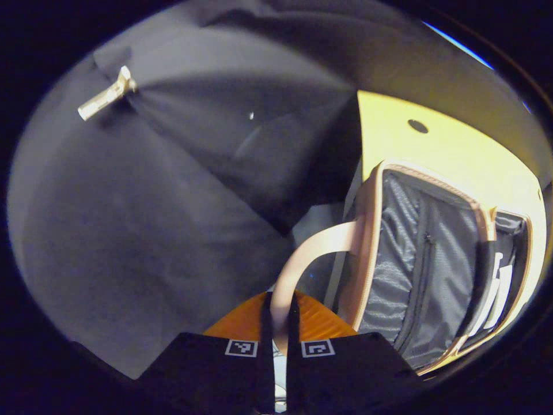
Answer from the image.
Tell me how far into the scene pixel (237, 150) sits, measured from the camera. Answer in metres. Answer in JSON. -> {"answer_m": 0.396}
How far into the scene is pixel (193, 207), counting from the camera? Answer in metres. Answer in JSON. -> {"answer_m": 0.312}
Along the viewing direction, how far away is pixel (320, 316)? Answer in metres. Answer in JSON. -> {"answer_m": 0.093}
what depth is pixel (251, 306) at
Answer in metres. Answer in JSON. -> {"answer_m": 0.107}
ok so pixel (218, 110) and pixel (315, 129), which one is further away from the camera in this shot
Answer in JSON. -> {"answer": "pixel (315, 129)"}
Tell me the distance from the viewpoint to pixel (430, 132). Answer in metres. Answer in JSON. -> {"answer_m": 0.285}
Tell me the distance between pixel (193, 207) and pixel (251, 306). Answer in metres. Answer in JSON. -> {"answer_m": 0.255}
